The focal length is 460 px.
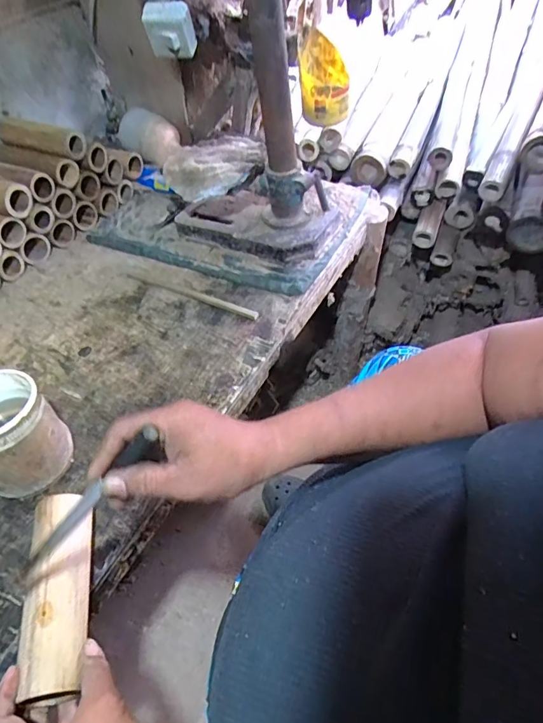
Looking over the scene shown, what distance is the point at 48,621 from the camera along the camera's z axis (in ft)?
1.343

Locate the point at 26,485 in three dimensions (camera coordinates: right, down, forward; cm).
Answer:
(-28.2, 14.3, 53.3)

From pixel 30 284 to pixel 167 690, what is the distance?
784 mm

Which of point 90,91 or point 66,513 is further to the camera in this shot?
point 90,91

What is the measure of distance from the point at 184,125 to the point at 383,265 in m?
0.568

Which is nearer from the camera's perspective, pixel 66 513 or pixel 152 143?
pixel 66 513

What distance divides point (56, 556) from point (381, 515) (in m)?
0.318

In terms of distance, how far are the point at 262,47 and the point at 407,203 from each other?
1.872ft

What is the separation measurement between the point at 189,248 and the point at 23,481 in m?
0.498

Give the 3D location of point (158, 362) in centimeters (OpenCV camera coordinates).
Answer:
(-16.5, 0.1, 67.5)

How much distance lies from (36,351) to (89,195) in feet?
1.264

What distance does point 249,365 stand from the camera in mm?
657

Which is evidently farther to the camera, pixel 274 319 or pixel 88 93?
pixel 88 93

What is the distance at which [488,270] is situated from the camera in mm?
1135

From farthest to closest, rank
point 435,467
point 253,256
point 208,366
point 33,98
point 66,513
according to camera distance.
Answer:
point 33,98
point 253,256
point 208,366
point 66,513
point 435,467

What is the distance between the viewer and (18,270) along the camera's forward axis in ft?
2.796

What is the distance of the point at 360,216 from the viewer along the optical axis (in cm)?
85.3

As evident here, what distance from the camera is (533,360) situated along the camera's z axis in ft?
1.098

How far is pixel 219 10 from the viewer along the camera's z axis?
0.832 meters

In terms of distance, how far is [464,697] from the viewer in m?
0.210

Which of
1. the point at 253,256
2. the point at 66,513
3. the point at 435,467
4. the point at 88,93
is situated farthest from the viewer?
the point at 88,93

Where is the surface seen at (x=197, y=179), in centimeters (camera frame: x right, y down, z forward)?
(-12.0, -29.5, 75.0)

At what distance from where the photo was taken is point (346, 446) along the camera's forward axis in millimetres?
388
